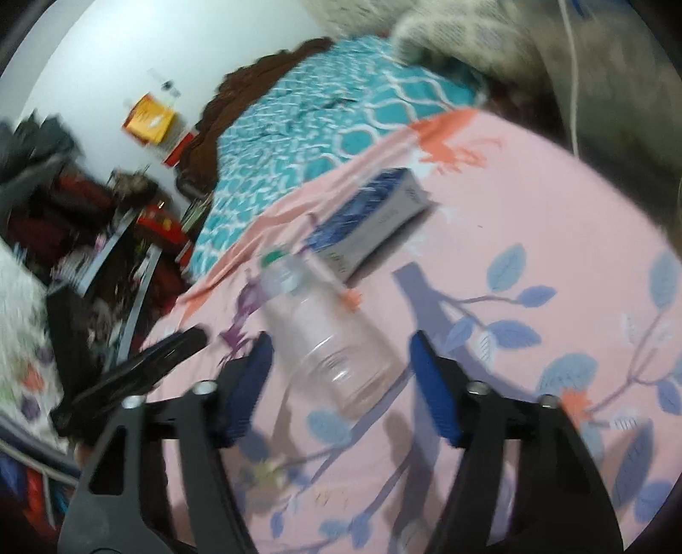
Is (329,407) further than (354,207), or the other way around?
(354,207)

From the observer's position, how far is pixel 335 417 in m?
0.18

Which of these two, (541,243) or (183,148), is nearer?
(541,243)

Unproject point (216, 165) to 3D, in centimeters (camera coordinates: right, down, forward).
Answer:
(-102.6, -89.9, 185.2)

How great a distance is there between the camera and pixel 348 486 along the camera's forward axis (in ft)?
0.45

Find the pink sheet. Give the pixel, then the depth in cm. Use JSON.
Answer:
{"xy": [532, 212], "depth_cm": 17.4}

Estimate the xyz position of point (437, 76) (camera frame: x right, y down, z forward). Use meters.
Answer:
(0.213, -0.440, 0.432)

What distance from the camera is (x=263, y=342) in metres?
0.11

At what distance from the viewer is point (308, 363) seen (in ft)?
0.49

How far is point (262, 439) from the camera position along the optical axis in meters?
0.20

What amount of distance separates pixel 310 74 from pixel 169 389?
1.98m

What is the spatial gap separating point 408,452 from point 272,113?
184.3 cm

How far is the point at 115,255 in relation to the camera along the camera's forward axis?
135.5 centimetres

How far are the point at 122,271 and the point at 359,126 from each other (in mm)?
1868

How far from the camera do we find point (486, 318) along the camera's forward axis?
0.16 metres

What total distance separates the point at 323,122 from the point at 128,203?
1.74m

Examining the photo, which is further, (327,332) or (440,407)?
(327,332)

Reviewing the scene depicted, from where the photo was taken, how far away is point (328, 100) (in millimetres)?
885
